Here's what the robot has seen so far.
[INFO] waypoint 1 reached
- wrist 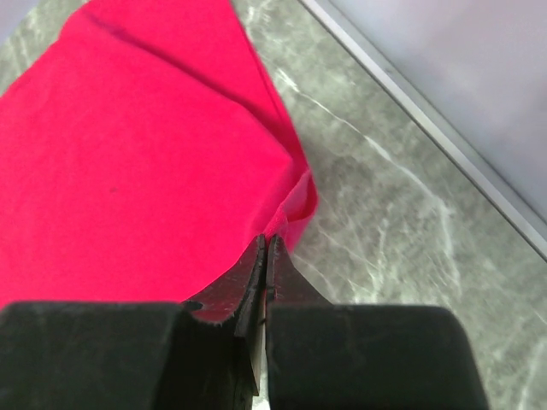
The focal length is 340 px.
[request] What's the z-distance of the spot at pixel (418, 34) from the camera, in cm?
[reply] 28.0
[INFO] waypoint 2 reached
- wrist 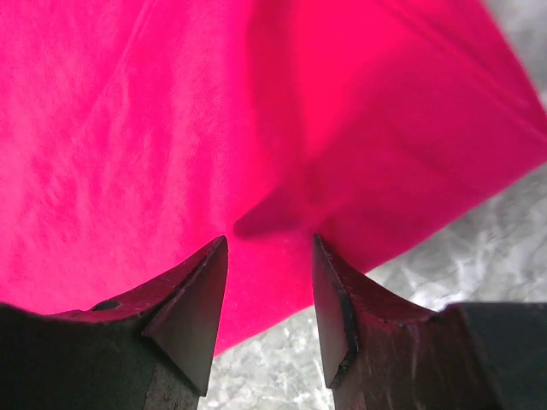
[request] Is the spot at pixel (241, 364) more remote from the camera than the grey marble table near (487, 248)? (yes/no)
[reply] yes
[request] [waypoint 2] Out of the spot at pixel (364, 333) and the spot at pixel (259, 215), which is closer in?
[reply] spot at pixel (364, 333)
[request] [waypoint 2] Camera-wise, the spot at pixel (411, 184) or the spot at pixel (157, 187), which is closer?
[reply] spot at pixel (411, 184)
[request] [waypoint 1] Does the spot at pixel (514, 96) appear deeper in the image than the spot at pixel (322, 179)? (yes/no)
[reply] no
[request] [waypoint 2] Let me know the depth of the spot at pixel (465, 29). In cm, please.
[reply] 10.3
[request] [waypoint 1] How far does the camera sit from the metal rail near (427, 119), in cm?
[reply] 30.5
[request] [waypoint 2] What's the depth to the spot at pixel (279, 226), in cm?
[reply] 15.2
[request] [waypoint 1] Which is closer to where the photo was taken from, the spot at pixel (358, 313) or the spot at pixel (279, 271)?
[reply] spot at pixel (358, 313)
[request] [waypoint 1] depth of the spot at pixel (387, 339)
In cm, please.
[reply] 3.1
